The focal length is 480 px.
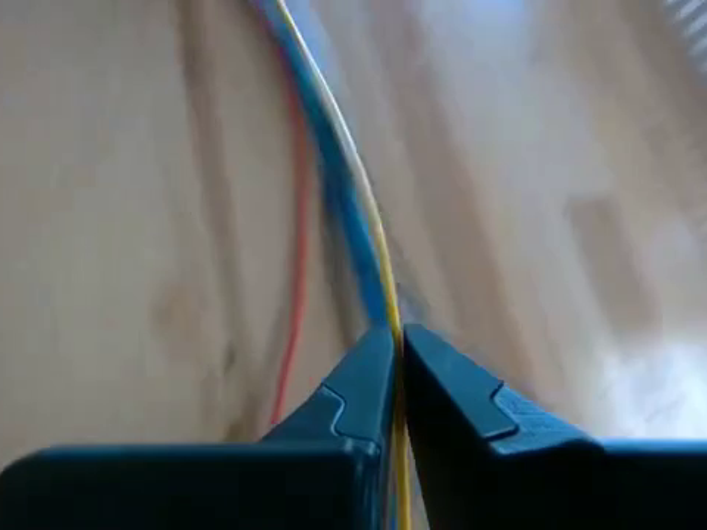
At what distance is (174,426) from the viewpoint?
136 mm

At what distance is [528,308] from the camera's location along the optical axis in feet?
0.680

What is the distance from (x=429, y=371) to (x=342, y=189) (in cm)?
11.7

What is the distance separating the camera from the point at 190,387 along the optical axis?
0.141 metres

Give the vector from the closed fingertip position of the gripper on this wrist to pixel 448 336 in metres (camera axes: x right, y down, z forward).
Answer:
(0.025, 0.009, 0.076)

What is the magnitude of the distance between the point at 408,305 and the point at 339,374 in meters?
0.107

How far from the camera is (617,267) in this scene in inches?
9.53

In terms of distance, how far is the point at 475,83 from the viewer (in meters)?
0.239

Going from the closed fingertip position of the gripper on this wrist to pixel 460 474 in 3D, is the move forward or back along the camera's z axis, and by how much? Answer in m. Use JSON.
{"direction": "back", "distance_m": 0.042}

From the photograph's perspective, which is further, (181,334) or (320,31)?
(320,31)

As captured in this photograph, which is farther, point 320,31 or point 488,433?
point 320,31

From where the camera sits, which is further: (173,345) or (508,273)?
(508,273)

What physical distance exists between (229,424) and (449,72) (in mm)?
188

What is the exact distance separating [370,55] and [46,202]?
14.4 cm

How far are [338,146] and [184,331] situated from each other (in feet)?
0.306

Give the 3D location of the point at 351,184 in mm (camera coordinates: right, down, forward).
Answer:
(-1, -31, 188)

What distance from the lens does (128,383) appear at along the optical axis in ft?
0.441

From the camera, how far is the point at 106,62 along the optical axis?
0.529 feet

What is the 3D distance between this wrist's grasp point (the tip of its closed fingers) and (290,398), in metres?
0.059

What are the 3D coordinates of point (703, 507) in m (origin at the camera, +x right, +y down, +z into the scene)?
(0.026, 0.018, 0.035)

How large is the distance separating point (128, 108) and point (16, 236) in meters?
0.055

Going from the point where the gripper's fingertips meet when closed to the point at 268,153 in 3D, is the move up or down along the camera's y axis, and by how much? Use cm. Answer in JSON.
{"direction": "up", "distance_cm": 6.0}

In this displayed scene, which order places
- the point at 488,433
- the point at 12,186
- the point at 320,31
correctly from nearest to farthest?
the point at 488,433, the point at 12,186, the point at 320,31

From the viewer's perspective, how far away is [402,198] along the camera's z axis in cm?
19.7

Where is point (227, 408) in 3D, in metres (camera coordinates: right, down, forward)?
(-0.038, 0.043, 0.143)

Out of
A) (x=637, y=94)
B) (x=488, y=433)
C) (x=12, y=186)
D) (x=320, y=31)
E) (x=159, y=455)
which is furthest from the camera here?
(x=637, y=94)

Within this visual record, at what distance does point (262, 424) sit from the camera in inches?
5.75
